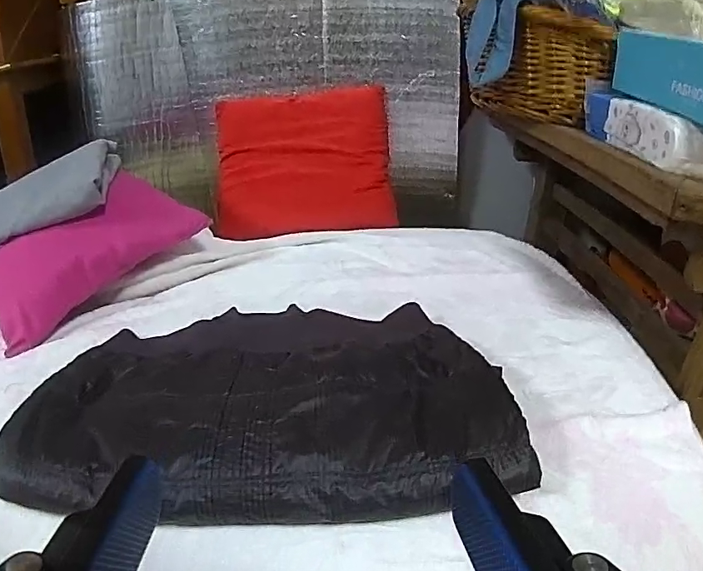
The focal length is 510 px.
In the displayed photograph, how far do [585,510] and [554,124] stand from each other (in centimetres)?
68.7

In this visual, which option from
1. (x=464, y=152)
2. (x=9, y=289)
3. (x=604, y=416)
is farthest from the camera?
(x=464, y=152)

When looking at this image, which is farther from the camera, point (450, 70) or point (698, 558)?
point (450, 70)

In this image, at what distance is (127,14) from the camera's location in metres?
1.075

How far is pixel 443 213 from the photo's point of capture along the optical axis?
1.383m

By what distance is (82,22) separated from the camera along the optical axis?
3.480 feet

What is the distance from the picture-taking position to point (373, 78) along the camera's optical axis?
4.021ft

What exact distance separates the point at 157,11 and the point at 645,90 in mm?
1095

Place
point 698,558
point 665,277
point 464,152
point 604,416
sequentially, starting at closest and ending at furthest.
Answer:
point 698,558 → point 604,416 → point 665,277 → point 464,152

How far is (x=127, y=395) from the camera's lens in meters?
0.510

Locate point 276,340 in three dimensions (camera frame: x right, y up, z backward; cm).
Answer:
(-9.7, -7.0, -65.1)

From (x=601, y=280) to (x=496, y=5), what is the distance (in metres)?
0.644

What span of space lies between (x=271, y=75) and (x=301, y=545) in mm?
1120

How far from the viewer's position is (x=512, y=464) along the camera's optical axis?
1.422ft

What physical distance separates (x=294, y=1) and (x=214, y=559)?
1188 mm

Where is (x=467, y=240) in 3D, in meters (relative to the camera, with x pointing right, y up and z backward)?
(0.236, 0.091, -1.019)

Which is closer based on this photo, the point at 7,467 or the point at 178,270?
the point at 7,467

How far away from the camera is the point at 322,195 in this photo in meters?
1.124

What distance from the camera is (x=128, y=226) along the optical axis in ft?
2.558

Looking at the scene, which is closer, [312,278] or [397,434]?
[397,434]

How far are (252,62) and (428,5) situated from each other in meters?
0.461

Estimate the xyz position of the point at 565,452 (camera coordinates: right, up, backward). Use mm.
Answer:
(239, -177, -506)

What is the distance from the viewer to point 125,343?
650mm
